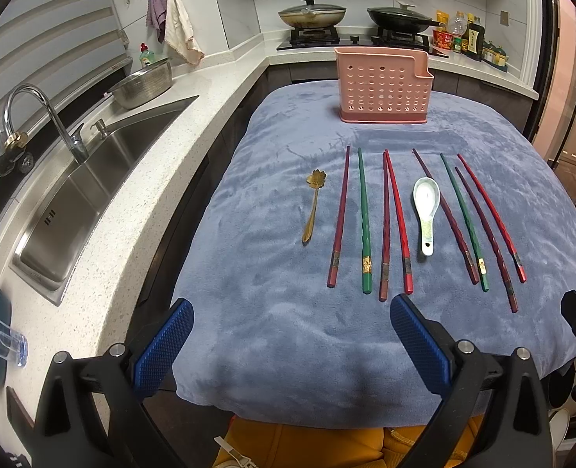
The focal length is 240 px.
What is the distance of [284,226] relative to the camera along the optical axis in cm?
28.4

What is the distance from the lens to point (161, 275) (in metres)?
0.291

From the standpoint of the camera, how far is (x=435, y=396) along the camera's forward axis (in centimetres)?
14.1

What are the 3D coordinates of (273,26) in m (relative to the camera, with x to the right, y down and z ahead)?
(-0.087, -1.222, 1.024)

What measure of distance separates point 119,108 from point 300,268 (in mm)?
982

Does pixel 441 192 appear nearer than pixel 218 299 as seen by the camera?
No

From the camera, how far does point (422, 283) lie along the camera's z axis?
0.715 feet

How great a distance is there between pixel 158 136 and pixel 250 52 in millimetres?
749

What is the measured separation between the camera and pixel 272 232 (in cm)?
28.0

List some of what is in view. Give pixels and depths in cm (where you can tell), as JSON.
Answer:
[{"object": "small gold flower-headed spoon", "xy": [313, 204], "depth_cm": 30.1}, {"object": "blue-grey cloth", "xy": [289, 325], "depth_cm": 21.6}, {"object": "tap", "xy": [59, 127]}, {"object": "pink perforated utensil holder", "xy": [383, 87], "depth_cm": 35.0}, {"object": "colander", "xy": [143, 85], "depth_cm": 57.6}, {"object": "white ceramic spoon", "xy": [427, 212], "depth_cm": 26.2}]

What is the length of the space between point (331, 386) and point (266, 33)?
1.589 metres

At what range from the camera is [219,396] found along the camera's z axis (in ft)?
0.614

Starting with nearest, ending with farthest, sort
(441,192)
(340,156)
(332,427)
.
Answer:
(332,427) < (441,192) < (340,156)

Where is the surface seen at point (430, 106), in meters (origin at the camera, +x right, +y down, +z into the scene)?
(0.340, -0.302, 0.439)

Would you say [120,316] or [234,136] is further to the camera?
[234,136]

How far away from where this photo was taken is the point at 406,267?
0.227m

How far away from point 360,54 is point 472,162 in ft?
0.860

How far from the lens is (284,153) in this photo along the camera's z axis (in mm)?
381
